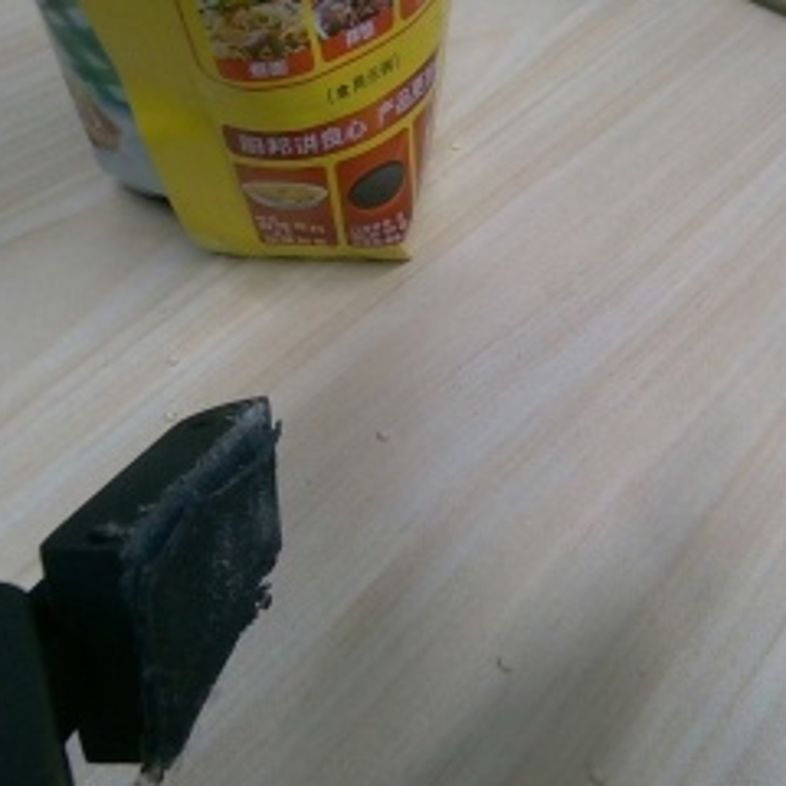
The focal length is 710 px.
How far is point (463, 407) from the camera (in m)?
0.149
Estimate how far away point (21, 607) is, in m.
0.062
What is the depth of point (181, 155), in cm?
12.3
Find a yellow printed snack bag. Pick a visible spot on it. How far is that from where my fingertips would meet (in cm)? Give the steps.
Where the fingertips would meet: at (552, 440), depth ≈ 11.4 cm
Yellow printed snack bag: at (276, 86), depth ≈ 11.0 cm
Ahead = object depth − fingertip depth = 11.0 − 11.4 = -0.4 cm
Right of the fingertips ≈ -4.3 cm
Down from the fingertips ≈ -5.5 cm
Distance = √(ahead² + right² + down²) = √((-0.4)² + (-4.3)² + (-5.5)²) = 7.0 cm
